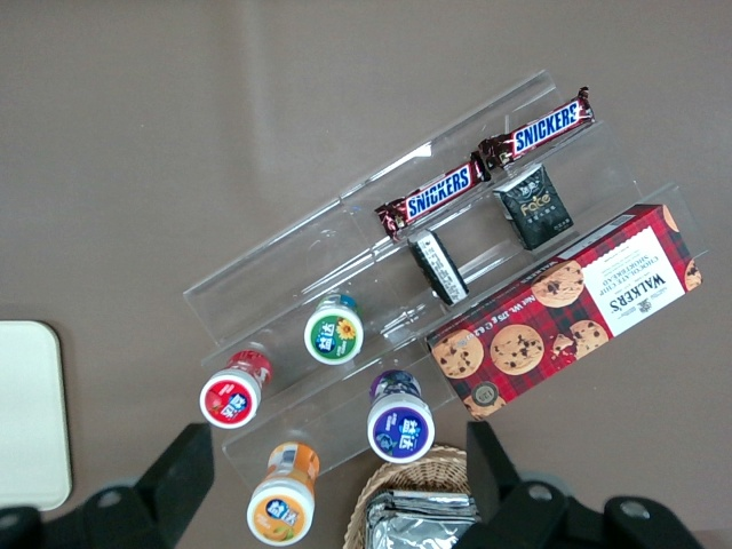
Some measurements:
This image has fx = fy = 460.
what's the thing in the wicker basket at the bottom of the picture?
a shiny silver foil packet
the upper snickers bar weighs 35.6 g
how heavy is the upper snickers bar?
35.6 g
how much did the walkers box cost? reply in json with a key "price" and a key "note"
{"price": null, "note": "can't tell the price from the photo"}
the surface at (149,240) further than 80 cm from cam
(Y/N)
N.
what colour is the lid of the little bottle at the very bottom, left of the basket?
its lid is white with an orange label on top.
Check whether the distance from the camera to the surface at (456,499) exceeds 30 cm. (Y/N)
Y.
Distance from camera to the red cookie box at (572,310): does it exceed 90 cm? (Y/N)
N.
